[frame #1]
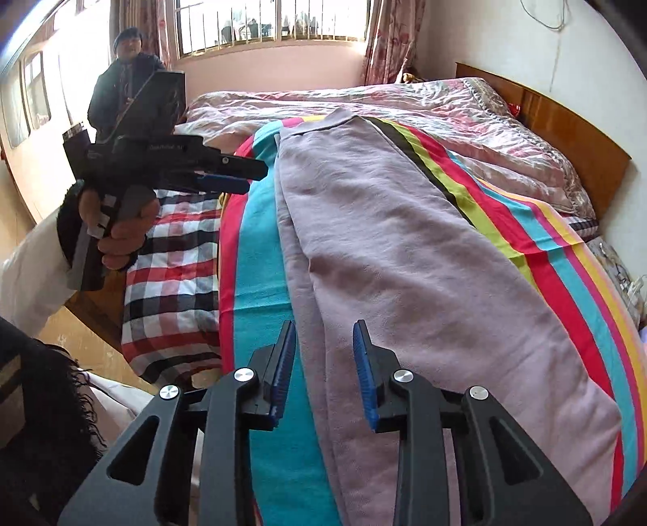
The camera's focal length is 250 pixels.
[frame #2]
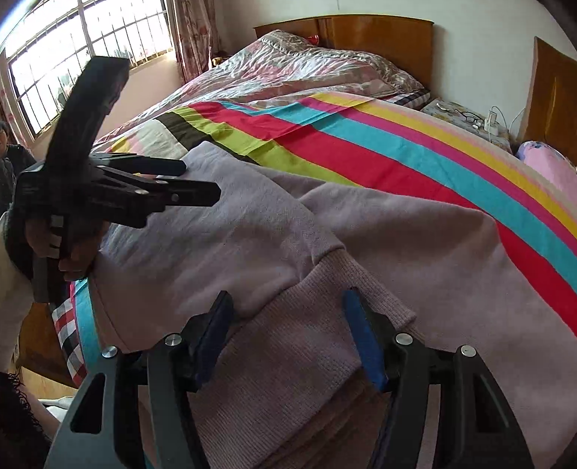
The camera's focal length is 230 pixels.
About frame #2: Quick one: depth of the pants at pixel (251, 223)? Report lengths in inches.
I'd estimate 6.3 inches.

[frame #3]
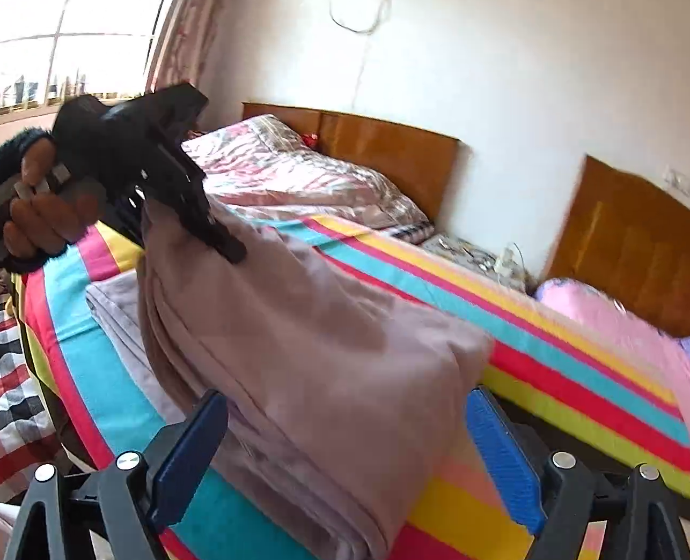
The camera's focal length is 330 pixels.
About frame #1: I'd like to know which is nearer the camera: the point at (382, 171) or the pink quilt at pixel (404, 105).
the point at (382, 171)

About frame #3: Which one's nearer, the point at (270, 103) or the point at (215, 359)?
It's the point at (215, 359).

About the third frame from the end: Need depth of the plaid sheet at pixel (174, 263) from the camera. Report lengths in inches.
I'd say 18.8 inches.

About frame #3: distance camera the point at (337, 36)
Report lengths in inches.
I'd say 64.3 inches.

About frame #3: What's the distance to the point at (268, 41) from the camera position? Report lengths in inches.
I'd estimate 73.3 inches.

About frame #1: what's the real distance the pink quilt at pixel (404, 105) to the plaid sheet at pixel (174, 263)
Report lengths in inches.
My estimate is 54.9 inches.

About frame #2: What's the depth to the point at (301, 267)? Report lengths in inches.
About 5.1 inches.

